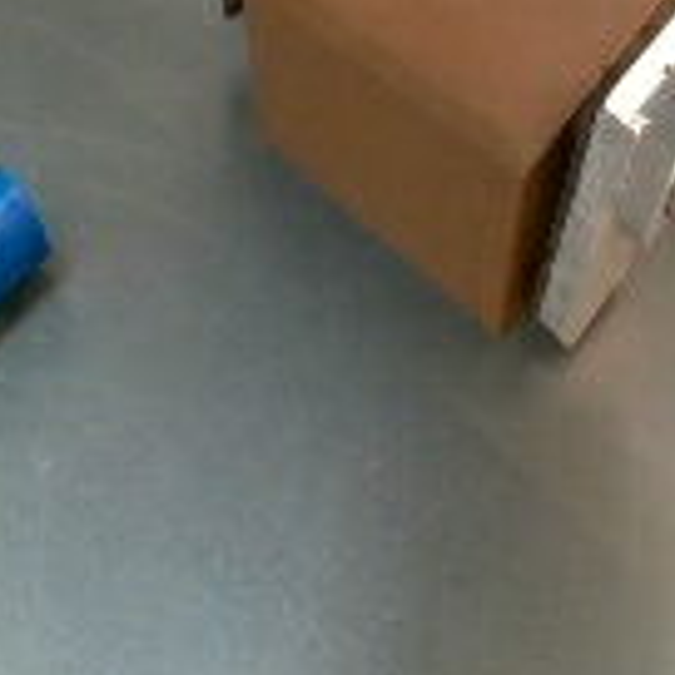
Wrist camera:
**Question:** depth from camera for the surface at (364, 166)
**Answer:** ~13.7 cm

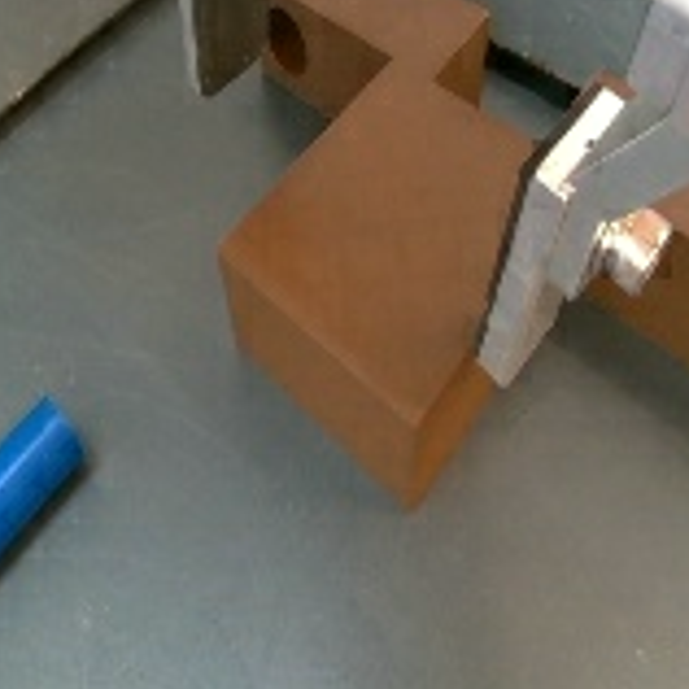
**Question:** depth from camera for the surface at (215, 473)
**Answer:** ~16.9 cm

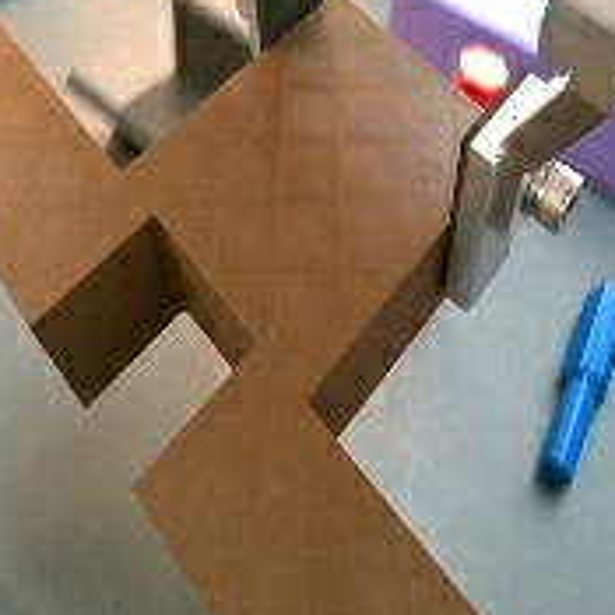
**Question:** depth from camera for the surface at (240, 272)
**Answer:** ~12.2 cm

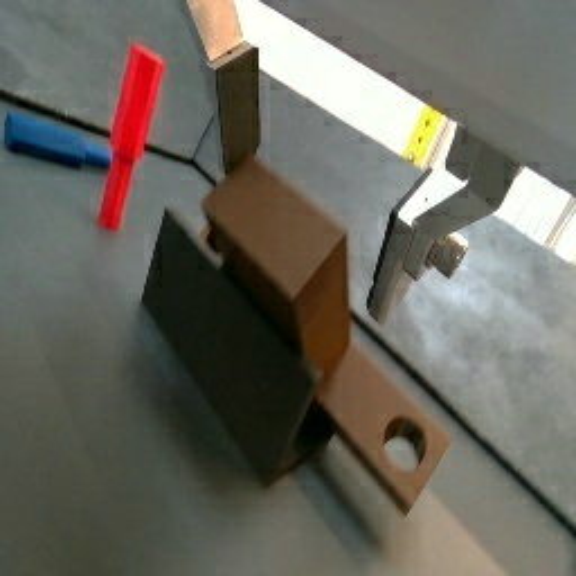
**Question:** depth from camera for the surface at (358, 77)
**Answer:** ~63.7 cm

